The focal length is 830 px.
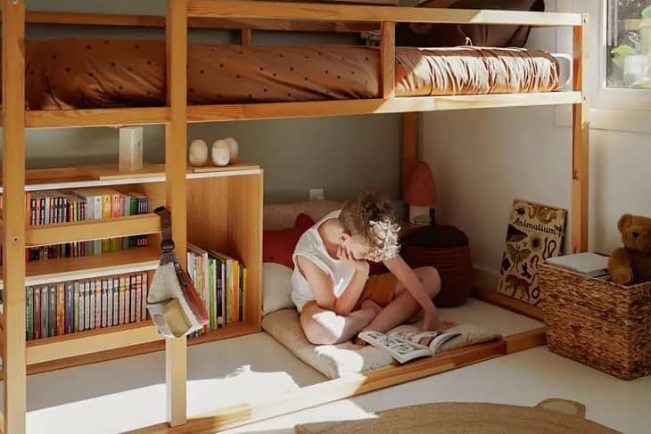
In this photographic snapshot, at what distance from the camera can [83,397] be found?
8.63 feet

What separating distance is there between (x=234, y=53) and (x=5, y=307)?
92 cm

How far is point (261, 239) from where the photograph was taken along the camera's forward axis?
3.21 meters

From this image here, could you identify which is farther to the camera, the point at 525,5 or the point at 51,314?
the point at 525,5

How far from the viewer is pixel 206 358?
296 cm

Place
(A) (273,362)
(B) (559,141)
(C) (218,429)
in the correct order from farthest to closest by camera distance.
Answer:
(B) (559,141)
(A) (273,362)
(C) (218,429)

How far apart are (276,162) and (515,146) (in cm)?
106

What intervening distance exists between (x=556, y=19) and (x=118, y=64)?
1.66 metres

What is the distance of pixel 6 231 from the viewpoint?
6.82 ft

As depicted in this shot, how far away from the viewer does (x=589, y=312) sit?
289 centimetres

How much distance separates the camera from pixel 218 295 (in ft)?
10.5

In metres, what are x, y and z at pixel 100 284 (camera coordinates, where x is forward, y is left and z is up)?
(2.83, 0.76, -0.23)

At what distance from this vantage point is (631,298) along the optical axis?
274 centimetres

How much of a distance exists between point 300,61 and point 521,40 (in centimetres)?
124

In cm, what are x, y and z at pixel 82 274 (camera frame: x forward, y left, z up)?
(252, 73, -18)

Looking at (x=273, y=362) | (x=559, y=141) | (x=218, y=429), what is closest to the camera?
(x=218, y=429)

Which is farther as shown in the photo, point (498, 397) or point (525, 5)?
point (525, 5)

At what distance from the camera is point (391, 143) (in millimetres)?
4086

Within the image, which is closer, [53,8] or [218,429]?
[218,429]

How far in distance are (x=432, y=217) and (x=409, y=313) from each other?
0.75 m

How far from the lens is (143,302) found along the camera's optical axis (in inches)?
115

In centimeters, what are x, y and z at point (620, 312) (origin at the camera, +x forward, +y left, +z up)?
(278, -98, -32)

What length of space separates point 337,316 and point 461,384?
1.75ft
